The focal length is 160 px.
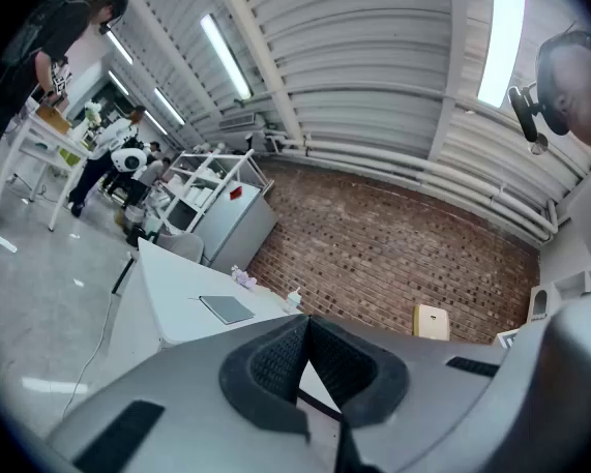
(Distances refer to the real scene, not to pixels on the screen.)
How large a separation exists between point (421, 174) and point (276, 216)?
73.00 inches

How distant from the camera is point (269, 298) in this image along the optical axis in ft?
4.014

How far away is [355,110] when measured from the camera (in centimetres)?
157.3

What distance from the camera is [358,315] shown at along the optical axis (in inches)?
52.89

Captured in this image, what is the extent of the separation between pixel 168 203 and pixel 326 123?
315.8 cm

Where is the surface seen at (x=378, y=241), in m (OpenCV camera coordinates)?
(0.911, 0.057, 1.584)

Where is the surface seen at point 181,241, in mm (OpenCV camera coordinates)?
(-1159, 51, 1415)

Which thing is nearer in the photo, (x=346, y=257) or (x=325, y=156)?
(x=346, y=257)

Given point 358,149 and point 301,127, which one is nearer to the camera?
point 358,149

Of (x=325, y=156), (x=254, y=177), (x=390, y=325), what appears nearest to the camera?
(x=390, y=325)

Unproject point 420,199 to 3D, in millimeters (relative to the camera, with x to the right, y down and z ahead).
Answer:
(1577, -480, 1605)

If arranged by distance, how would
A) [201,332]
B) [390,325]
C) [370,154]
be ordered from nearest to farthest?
[201,332] < [390,325] < [370,154]

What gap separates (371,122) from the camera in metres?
1.607

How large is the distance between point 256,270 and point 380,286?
1445 mm

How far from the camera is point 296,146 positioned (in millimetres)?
2346

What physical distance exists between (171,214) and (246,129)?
6.666 feet

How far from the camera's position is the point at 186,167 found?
3.439 metres

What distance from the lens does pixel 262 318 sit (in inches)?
28.41

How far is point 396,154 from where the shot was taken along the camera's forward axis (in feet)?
4.682

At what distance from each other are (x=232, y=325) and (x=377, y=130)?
7.949 feet

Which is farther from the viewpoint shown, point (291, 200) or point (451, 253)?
point (291, 200)

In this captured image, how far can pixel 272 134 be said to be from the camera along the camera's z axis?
246.7 centimetres

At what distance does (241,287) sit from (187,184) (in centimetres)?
222.9
